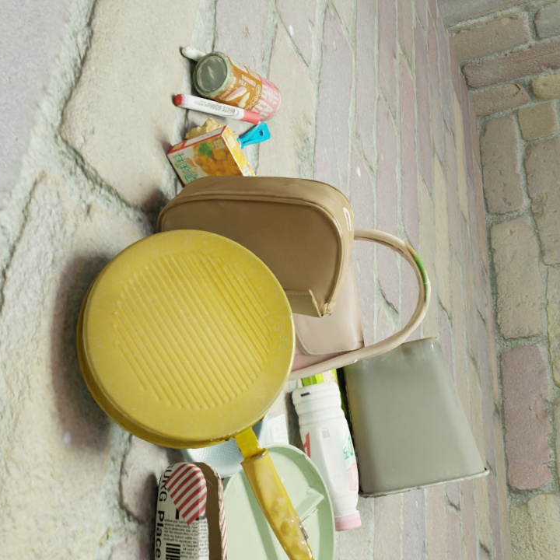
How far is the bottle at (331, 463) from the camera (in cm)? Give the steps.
Opposite edges: (314, 383), (346, 530)
True size ~ 20.8 cm
Apparent size = sqrt((346 - 314)**2 + (530 - 383)**2) = 150 px
Focal length ~ 710 px
Depth = focal length * true size / apparent size = 710 * 20.8 / 150 = 98.5 cm
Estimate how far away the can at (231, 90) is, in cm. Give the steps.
Opposite edges: (194, 67), (280, 102)
True size ~ 12.2 cm
Apparent size = sqrt((280 - 194)**2 + (102 - 67)**2) = 93 px
Depth = focal length * true size / apparent size = 710 * 12.2 / 93 = 93.1 cm
